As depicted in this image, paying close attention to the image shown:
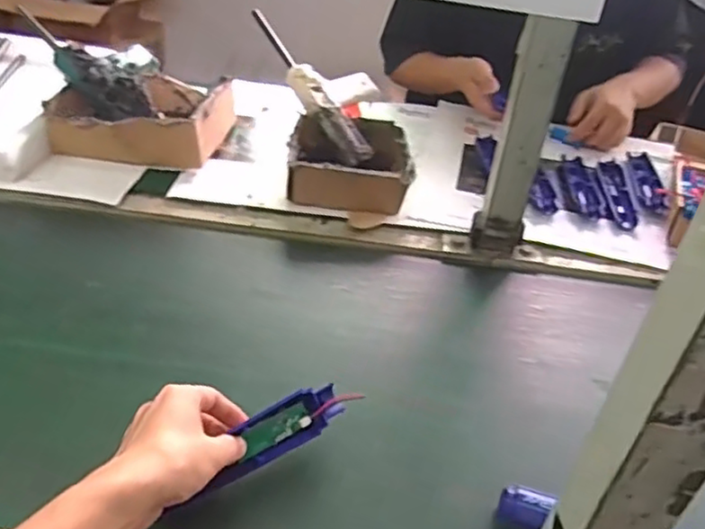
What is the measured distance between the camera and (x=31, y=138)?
32.61 inches

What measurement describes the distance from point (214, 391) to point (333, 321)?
22.7 centimetres

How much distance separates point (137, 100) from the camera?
0.873 meters

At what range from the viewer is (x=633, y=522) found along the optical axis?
12.67 inches

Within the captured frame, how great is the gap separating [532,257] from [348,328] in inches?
9.85

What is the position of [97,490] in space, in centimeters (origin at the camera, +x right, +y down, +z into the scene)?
(-14.2, 12.6, 36.6)

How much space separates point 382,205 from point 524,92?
22.5 centimetres

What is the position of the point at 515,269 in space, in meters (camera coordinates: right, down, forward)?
(0.196, 0.006, 0.785)

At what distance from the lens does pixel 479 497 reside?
0.524 m

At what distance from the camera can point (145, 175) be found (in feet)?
2.796

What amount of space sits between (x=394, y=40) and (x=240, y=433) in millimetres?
904

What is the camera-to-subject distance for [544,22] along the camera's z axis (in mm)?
629

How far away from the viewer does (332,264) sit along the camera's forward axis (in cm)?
78.4

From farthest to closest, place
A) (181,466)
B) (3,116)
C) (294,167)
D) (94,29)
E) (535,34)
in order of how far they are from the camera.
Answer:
(94,29), (3,116), (294,167), (535,34), (181,466)

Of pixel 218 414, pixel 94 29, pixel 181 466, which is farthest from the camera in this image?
pixel 94 29

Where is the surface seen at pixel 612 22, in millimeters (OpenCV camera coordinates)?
(448, -415, 1126)

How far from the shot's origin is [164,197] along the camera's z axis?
0.824 m

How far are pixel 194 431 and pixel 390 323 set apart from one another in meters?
0.309

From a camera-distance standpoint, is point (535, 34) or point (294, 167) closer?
point (535, 34)

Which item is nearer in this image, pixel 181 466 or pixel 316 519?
pixel 181 466

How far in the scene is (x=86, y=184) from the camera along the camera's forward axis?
0.825m

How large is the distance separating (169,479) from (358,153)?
55.1 cm

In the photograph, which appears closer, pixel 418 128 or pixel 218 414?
pixel 218 414
